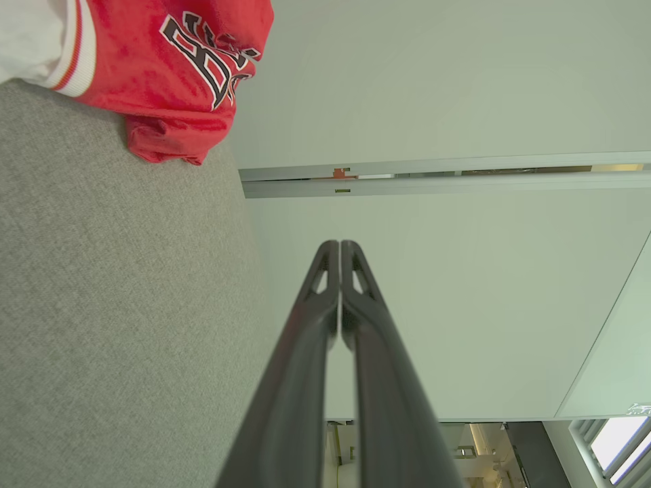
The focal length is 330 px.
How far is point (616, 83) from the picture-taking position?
56.4cm

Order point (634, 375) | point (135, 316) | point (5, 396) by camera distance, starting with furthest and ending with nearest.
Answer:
1. point (634, 375)
2. point (135, 316)
3. point (5, 396)

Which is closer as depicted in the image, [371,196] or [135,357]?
[135,357]

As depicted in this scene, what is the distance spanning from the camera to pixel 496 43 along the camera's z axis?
0.56 m

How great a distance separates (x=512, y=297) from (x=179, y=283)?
86.3 centimetres

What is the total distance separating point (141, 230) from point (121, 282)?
38 mm

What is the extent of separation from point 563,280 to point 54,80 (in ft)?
3.28

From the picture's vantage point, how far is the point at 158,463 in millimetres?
238

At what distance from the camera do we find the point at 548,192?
27.47 inches

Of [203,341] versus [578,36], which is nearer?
[203,341]

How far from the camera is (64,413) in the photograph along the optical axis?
0.17m

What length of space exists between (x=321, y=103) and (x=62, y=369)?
1.997 ft

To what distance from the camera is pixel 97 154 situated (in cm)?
18.4

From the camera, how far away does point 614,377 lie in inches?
37.84

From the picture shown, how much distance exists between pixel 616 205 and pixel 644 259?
18.4 centimetres

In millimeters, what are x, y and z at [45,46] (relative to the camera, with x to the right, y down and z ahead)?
(-118, -83, 131)

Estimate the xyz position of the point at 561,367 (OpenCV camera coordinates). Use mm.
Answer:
(714, 376, 985)

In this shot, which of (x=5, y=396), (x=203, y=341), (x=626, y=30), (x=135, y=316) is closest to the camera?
(x=5, y=396)

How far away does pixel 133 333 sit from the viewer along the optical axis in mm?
214

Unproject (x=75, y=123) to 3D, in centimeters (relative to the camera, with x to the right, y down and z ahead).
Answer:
(-13.2, -6.4, 17.0)

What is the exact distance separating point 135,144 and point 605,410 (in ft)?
4.81

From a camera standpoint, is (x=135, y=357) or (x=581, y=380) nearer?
(x=135, y=357)

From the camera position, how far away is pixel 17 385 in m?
0.14
